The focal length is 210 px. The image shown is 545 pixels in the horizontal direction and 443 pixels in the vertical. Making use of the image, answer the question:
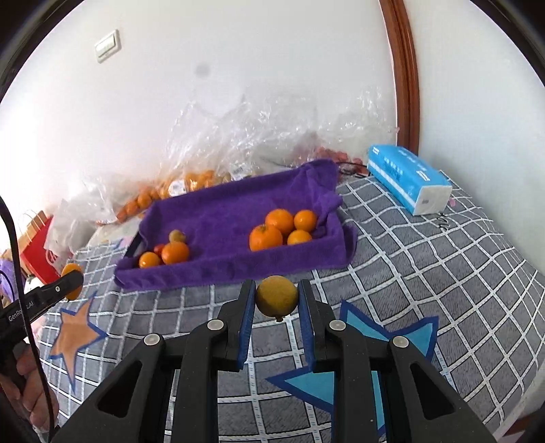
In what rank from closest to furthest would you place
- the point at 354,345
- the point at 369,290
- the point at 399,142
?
the point at 354,345, the point at 369,290, the point at 399,142

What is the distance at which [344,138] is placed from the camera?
0.440 m

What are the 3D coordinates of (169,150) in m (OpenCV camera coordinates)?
(-0.256, -0.197, 0.429)

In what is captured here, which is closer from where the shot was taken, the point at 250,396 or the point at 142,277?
the point at 250,396

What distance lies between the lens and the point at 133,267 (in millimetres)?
265

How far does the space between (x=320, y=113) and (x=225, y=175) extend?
297 mm

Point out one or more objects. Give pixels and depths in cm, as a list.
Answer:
- smaller yellow fruit (277, 299): 10.5 cm

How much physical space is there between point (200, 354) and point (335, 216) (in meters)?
0.235

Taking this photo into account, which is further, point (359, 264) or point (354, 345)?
point (359, 264)

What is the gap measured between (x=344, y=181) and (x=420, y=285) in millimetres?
253

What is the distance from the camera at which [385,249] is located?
23.9cm

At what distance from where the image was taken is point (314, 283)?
0.748 ft

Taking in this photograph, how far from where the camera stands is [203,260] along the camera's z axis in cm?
23.5

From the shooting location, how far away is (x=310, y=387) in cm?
13.7

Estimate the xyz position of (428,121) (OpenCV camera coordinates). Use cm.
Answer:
(41.6, -30.3, 39.9)

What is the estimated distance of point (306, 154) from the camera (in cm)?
41.0

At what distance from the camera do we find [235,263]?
0.771 feet

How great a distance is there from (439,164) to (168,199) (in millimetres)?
674
